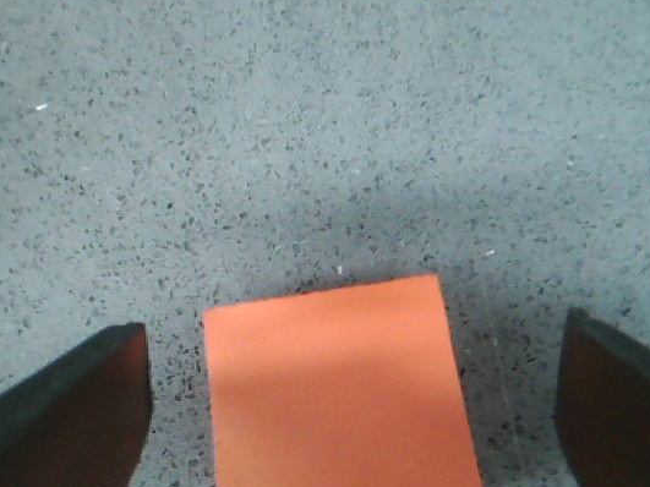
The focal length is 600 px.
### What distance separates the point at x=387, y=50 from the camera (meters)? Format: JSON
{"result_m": 0.245}

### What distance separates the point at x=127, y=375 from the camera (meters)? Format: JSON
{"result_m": 0.095}

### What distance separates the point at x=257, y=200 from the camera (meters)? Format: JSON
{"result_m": 0.222}

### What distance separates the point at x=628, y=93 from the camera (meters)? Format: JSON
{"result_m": 0.241}

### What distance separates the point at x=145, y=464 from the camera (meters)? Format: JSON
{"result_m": 0.194}

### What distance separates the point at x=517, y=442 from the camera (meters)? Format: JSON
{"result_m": 0.198}

